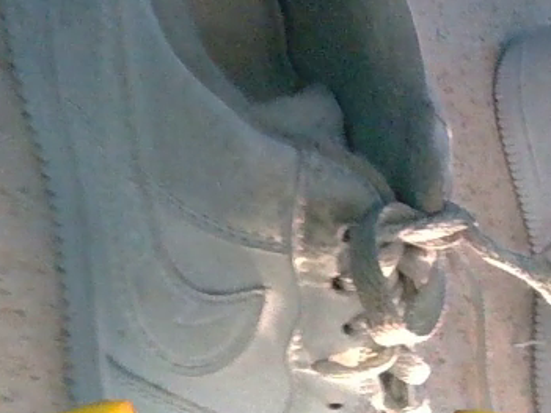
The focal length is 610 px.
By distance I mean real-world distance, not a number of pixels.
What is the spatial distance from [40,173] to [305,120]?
89 mm

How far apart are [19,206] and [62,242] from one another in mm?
16

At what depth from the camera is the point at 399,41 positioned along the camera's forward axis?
0.146 metres

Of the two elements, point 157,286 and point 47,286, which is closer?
point 157,286

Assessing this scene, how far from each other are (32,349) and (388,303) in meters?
0.112

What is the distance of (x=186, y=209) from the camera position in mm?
135

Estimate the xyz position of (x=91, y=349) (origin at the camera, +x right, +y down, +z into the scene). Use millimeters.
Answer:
(-53, 41, 175)

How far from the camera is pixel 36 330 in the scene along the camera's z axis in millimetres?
186

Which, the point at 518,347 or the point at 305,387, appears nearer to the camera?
the point at 305,387

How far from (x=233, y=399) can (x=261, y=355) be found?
0.62 inches

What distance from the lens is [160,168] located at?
0.133m

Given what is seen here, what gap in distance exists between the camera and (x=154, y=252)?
0.473ft

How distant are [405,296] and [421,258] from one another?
11 mm

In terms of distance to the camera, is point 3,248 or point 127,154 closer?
point 127,154

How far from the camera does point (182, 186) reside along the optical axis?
0.132m

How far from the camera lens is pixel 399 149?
13.4 centimetres

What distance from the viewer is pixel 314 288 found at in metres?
0.136

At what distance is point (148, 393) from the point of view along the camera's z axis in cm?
15.9

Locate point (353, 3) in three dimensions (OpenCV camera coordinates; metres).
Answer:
(0.019, -0.050, 0.151)

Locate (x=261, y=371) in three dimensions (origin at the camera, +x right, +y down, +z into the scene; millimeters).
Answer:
(-3, 40, 150)

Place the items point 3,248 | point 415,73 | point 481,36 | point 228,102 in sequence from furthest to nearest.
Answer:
1. point 481,36
2. point 3,248
3. point 415,73
4. point 228,102

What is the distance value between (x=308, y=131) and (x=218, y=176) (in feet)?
0.111

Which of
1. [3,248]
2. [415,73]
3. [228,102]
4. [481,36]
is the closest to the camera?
[228,102]
